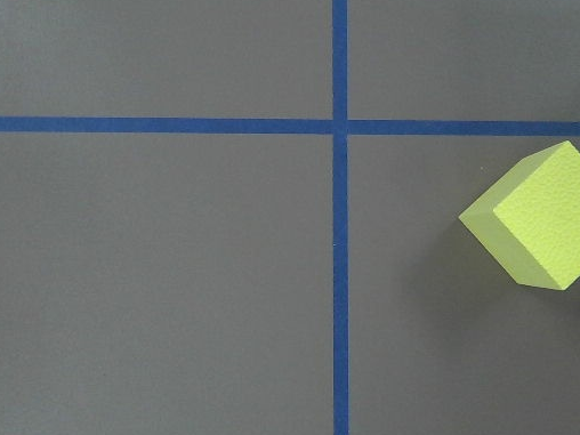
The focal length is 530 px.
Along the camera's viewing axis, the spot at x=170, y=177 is 0.354 m out.
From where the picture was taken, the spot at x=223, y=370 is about 0.350 m away.
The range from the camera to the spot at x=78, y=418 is 0.349 m.
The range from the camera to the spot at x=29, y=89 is 0.356 m.
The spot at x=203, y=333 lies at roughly 0.350 m from the camera.
